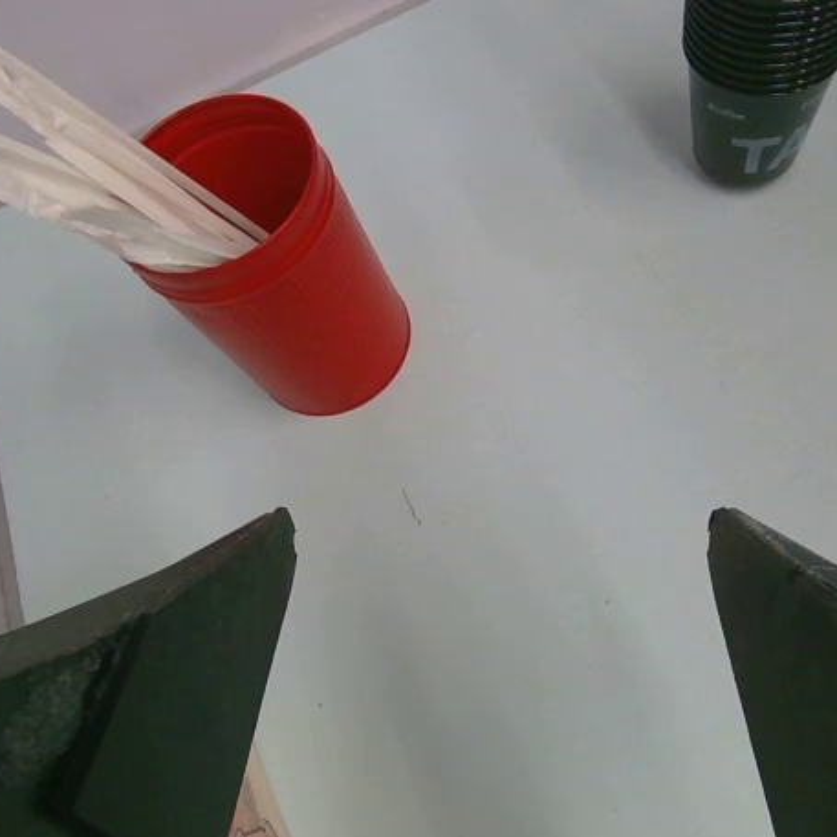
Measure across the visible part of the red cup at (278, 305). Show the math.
Physical size ~ 18.0 cm
Endpoints: (178, 111), (334, 412)
Apparent size = sqrt((334 - 178)**2 + (412 - 111)**2) = 339 px
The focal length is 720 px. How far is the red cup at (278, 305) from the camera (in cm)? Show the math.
Depth = focal length * physical size / apparent size = 720 * 18.0 / 339 = 38.2 cm
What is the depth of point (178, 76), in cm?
57.3
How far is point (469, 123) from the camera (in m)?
0.52
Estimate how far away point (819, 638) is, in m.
0.10
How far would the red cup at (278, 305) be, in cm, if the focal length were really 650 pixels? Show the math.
Depth = focal length * physical size / apparent size = 650 * 18.0 / 339 = 34.5 cm
